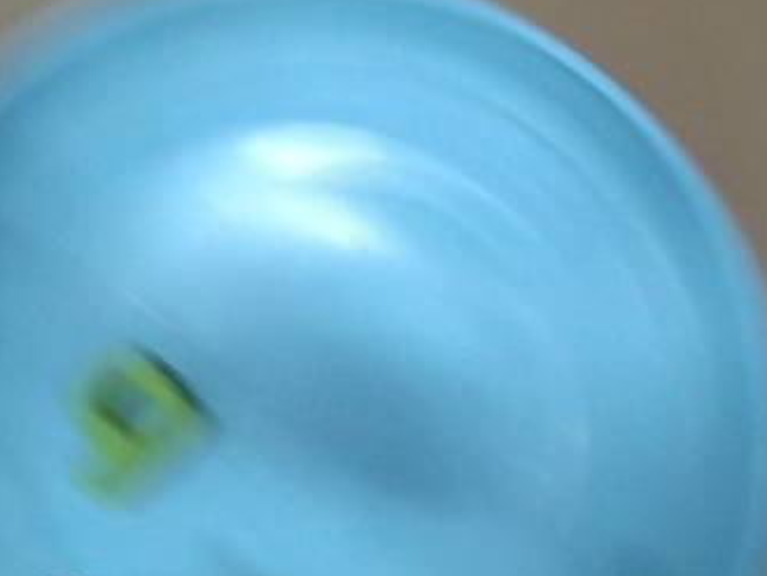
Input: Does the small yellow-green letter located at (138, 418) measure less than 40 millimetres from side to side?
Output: yep
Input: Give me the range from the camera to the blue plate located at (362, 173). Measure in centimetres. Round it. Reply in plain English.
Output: In this image, the depth of the blue plate located at (362, 173) is roughly 20 centimetres.
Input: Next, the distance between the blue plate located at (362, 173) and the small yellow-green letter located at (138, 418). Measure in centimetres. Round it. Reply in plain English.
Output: The actual distance between the blue plate located at (362, 173) and the small yellow-green letter located at (138, 418) is close to 7 centimetres.
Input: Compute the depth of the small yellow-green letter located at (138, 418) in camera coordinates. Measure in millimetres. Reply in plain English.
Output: The estimated depth of the small yellow-green letter located at (138, 418) from the camera is 204 millimetres.
